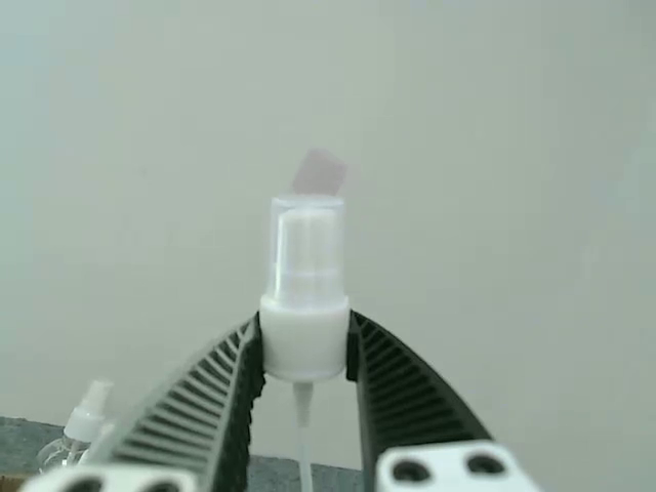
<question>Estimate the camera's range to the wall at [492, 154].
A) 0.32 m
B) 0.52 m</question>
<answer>B</answer>
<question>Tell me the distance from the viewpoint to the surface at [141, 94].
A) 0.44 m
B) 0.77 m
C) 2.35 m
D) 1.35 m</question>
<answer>A</answer>
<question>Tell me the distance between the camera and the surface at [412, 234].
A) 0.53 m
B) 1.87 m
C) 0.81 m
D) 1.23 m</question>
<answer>A</answer>
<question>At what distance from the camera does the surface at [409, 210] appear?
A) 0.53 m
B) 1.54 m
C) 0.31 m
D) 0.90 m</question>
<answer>A</answer>
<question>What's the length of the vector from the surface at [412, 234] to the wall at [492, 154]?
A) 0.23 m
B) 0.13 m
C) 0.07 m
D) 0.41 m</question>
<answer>B</answer>
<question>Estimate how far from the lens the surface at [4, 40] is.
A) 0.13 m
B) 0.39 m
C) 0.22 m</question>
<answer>B</answer>
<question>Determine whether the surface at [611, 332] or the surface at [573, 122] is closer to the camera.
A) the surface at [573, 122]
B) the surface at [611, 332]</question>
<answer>A</answer>
